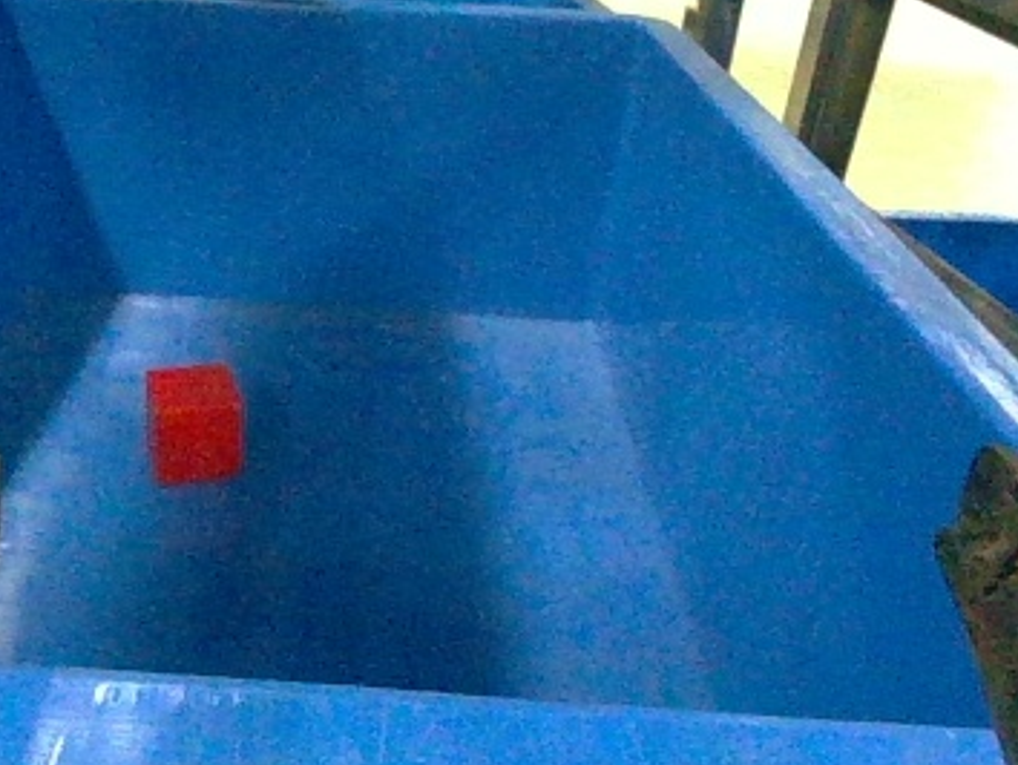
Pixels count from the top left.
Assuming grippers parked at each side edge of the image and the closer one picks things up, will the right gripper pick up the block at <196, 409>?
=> no
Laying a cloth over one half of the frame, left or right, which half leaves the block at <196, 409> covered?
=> left
